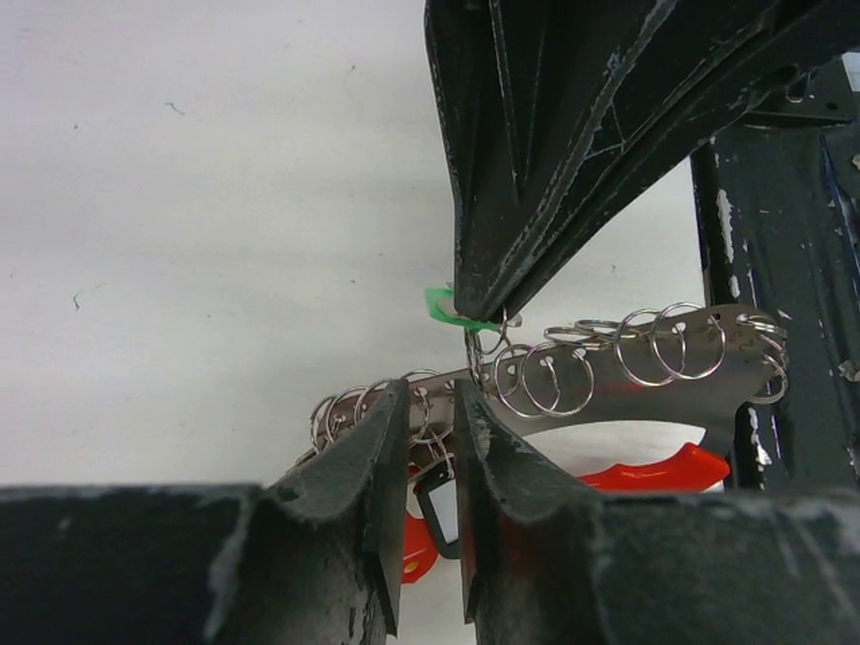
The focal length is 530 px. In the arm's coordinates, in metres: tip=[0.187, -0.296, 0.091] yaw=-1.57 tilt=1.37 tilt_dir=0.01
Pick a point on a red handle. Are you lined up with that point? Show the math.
Red handle: at (703, 473)
Going straight down, the gripper lands at: (432, 402)
Error right in the picture ≈ 0.086 m
Error up in the picture ≈ -0.019 m
Picture right, in the arm's axes = (cos(yaw), sin(yaw)) = (cos(-1.57), sin(-1.57)) = (0.001, -1.000)
Picture up, in the arm's axes = (-sin(yaw), cos(yaw)) = (1.000, 0.001)
Move = error right × picture right + error up × picture up = 0.086 × (0.001, -1.000) + (-0.019) × (1.000, 0.001) = (-0.019, -0.086) m
Goal = tip + move = (0.187, -0.296) + (-0.019, -0.086) = (0.168, -0.382) m
Length of the move = √((-0.019)² + (-0.086)²) = 0.088 m
Lined up (within 0.02 m)? 0.088 ≥ 0.02, so no
